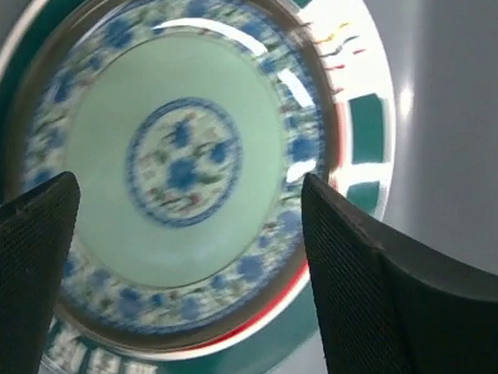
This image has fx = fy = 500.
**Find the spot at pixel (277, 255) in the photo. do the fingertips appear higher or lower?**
higher

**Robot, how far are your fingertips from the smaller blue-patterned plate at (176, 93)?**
6 cm

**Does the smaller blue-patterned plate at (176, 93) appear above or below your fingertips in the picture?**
above

